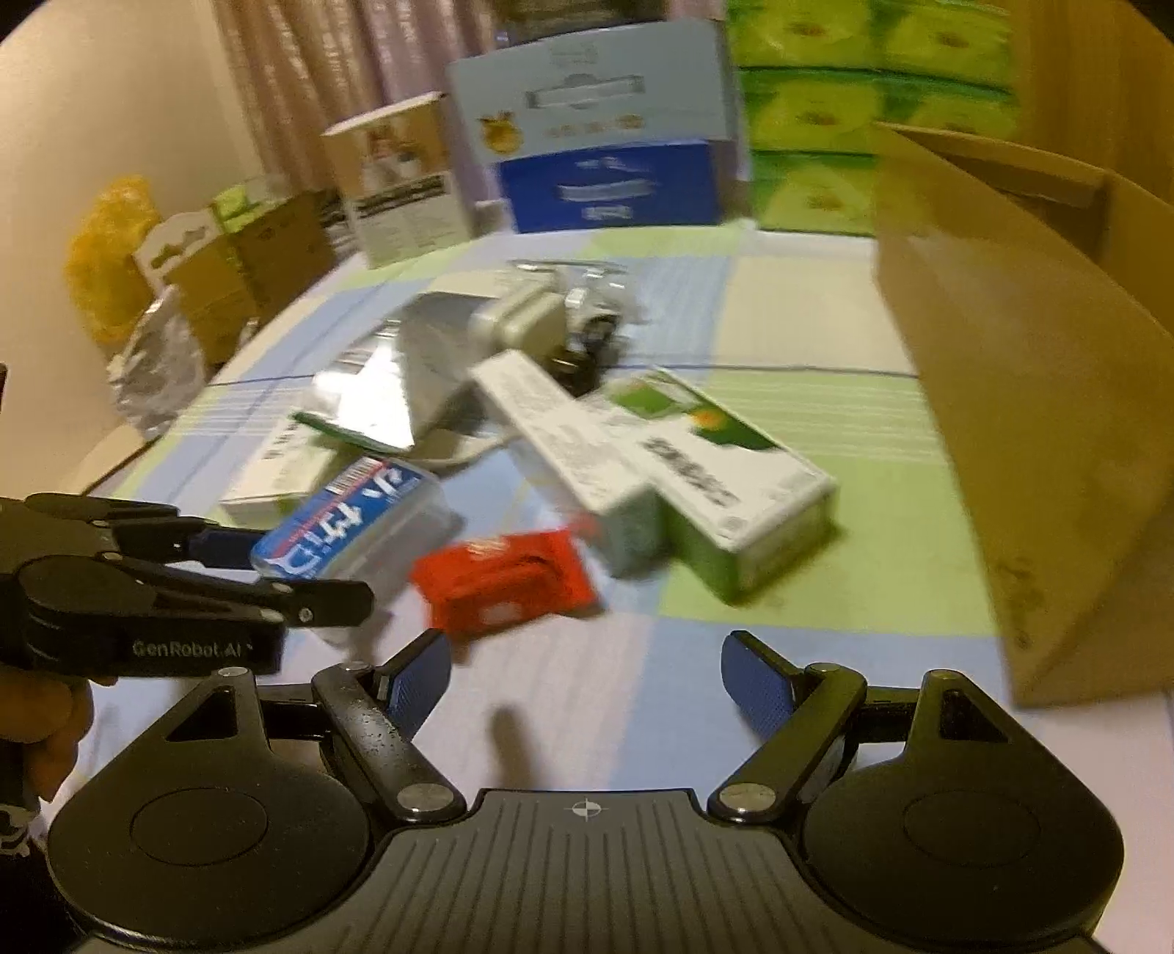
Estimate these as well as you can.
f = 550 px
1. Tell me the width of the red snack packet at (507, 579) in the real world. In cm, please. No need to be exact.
3 centimeters
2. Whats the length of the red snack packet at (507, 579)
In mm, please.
61 millimeters
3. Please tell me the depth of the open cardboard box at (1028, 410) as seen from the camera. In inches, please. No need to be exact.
5 inches
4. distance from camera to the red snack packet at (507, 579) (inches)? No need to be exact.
8 inches
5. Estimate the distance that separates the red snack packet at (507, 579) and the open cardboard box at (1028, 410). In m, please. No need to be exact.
0.19 meters
